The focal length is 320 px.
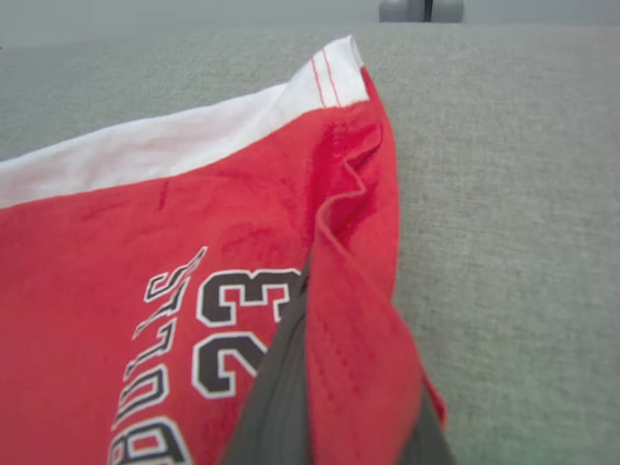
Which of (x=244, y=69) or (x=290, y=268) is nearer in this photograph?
(x=290, y=268)

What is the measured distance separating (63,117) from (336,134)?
0.181m

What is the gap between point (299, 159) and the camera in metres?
0.119

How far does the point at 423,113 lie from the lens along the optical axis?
0.134 m

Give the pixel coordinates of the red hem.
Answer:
(349, 343)

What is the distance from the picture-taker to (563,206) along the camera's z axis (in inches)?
3.91

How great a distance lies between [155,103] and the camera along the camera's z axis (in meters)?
0.183

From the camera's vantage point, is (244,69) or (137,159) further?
(244,69)

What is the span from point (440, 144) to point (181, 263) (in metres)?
0.107

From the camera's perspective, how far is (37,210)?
0.452ft

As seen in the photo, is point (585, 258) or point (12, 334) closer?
point (585, 258)

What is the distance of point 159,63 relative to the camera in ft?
0.700

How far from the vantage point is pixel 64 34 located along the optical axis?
65.2cm

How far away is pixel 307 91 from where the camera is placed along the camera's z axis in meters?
0.130

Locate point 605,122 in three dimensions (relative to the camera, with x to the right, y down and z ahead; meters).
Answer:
(0.119, -0.044, 0.113)

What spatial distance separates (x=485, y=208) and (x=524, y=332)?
42mm

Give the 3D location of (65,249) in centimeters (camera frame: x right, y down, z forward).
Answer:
(-9.3, 0.6, 12.8)

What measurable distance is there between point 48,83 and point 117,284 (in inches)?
8.26
